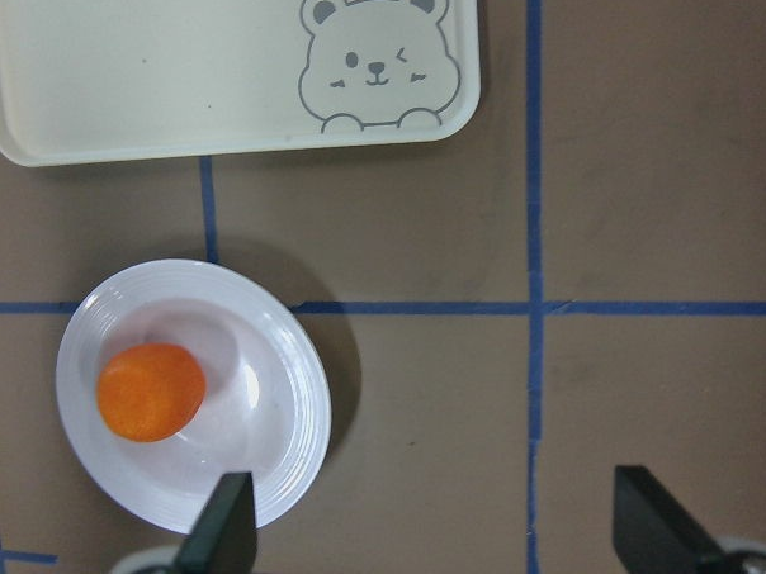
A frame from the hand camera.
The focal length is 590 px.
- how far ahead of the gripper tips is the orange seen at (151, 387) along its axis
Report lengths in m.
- 0.255 m
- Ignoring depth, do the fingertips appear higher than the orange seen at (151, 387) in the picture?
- No
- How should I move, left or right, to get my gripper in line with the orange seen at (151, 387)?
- Left
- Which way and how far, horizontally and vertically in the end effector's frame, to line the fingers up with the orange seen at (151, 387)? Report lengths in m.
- Left: 0.181 m, down: 0.055 m
